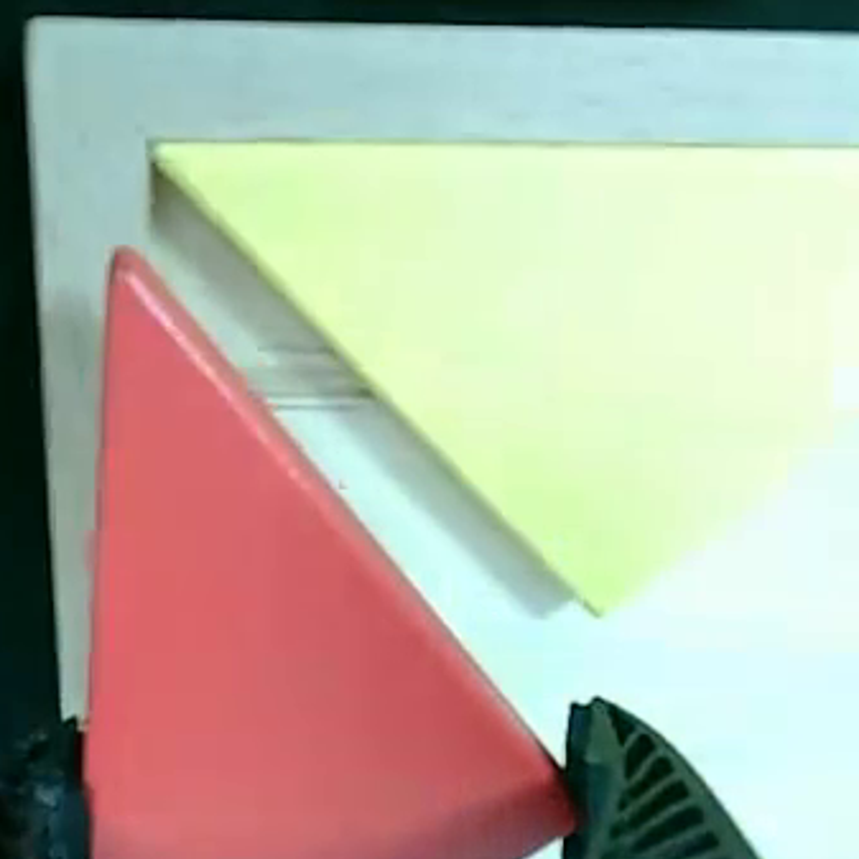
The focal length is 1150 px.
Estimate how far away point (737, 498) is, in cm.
13.3
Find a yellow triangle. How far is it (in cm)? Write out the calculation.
Location: (623, 332)
Opposite edges: (629, 595), (635, 147)
Size in pixels = sqrt((635 - 629)**2 + (595 - 147)**2) = 448 px
True size ~ 5.0 cm
Depth = focal length * true size / size in pixels = 1150 * 5.0 / 448 = 12.8 cm
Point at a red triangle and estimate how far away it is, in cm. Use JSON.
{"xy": [307, 771], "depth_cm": 11.8}
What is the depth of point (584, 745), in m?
0.12
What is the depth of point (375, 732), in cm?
11.7
